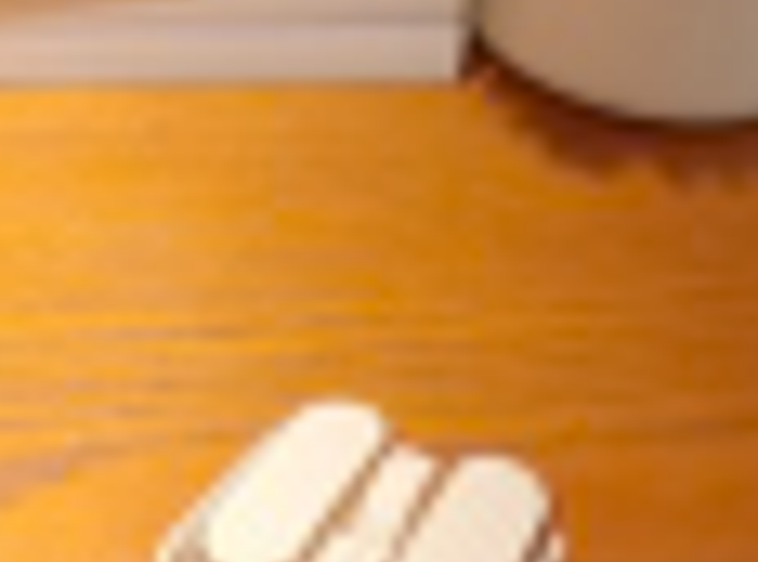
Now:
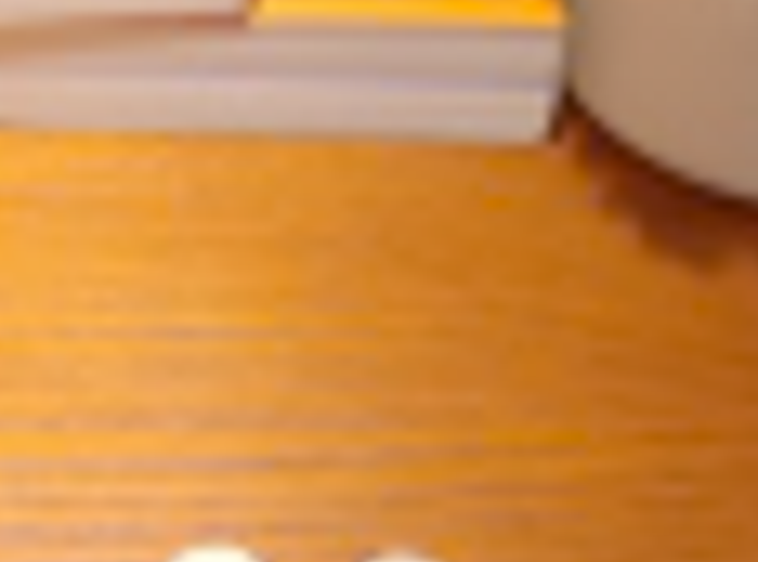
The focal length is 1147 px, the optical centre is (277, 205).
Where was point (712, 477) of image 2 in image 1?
[610, 337]
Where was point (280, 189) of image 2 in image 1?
[227, 126]
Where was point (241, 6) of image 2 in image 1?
out of view
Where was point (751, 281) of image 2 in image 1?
[648, 184]
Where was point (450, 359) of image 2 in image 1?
[372, 250]
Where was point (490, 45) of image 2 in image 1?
out of view
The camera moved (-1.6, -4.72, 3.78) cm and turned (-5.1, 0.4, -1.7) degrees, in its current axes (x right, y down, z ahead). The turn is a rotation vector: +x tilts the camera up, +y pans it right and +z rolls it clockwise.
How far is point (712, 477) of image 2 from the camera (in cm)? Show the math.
Match in image 1: (610, 337)
Lens distortion: too large to triangulate
Estimated depth ~ 22.4 cm
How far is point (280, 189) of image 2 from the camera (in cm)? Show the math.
Match in image 1: (227, 126)
Lens distortion: small
Without the rotation = (227, 126) rotated by (5.1, -0.4, 1.7) degrees = (222, 21)
Shift in y = 21 - 189 = -168 px
Pixels from centre = 21 - 205 = -184 px
Depth = (focal length * move down - pixels from centre * move ahead) / shift = (1147 * (-4.72) - (-184) * 3.78) / (-168) = (-5413.84 - (-695.52)) / (-168) = -4718.32 / (-168) = 28.1 cm
